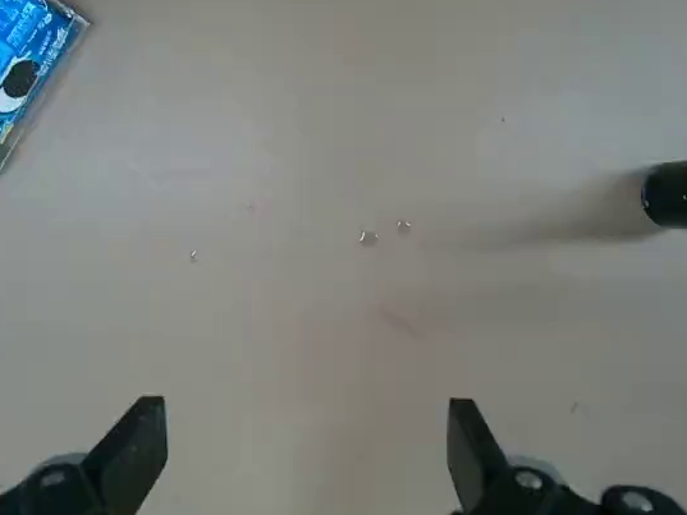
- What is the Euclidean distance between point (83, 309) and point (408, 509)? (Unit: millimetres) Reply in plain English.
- The estimated distance from point (408, 509) to point (83, 309) is 516 mm.
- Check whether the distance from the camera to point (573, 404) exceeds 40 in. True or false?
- false
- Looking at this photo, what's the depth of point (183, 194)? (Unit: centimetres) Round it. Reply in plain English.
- Point (183, 194) lies at roughly 63 cm from the camera.
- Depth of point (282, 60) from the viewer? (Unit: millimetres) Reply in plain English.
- The depth of point (282, 60) is 610 mm.
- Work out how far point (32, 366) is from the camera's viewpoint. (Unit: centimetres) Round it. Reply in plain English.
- In camera coordinates, point (32, 366) has a depth of 65 cm.
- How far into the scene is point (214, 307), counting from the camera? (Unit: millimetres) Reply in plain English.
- From where the picture was taken, point (214, 307) is about 648 mm away.
